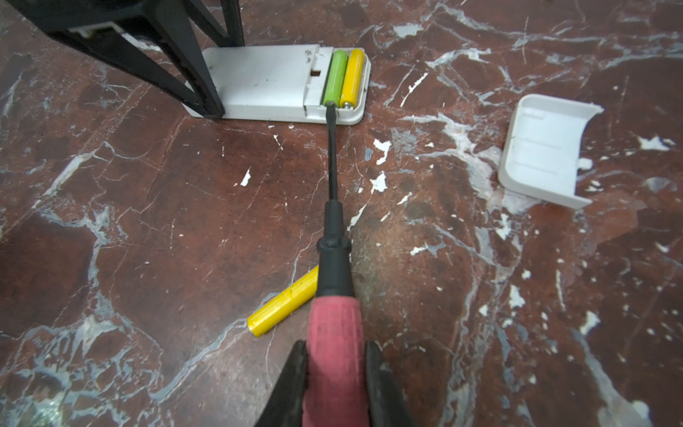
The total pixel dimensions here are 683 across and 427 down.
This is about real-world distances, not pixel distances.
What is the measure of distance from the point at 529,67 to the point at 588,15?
0.06m

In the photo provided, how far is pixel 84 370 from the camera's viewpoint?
0.12 metres

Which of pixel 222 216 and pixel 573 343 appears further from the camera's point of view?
pixel 222 216

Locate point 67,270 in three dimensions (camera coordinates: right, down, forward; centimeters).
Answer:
(-16.3, 3.2, 14.8)

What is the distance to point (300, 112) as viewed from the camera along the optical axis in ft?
0.50

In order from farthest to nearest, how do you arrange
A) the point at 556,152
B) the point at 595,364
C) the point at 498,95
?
the point at 498,95 > the point at 556,152 > the point at 595,364

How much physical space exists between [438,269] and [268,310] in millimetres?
84

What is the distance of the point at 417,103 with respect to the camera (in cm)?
15.6

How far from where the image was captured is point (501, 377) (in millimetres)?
100

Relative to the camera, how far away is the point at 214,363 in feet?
0.39

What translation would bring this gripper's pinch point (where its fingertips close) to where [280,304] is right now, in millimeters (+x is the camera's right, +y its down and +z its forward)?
(-24, -11, 19)

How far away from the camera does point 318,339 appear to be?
3.22 inches

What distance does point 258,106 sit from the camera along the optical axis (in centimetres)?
15.4

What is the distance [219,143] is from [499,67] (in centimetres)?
19.3

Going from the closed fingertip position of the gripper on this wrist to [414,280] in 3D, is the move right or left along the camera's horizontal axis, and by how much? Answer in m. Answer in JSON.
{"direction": "right", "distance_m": 0.041}

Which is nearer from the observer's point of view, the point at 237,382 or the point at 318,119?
the point at 237,382

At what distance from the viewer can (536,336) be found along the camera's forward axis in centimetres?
10.4

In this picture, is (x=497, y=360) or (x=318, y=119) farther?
(x=318, y=119)

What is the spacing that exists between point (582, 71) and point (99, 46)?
0.27 metres

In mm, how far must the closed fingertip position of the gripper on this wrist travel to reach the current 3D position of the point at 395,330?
35

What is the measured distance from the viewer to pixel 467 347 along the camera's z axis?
106 mm

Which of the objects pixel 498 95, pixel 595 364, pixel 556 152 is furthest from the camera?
pixel 498 95

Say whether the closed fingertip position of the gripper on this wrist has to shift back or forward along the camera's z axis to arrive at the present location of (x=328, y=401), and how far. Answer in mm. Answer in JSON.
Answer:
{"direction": "back", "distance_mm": 22}

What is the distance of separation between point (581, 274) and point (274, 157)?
0.17m

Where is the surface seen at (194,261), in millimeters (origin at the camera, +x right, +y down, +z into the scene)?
(-79, 25, 138)

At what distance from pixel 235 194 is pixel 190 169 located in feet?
0.13

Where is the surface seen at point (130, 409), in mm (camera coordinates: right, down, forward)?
(-97, 87, 115)
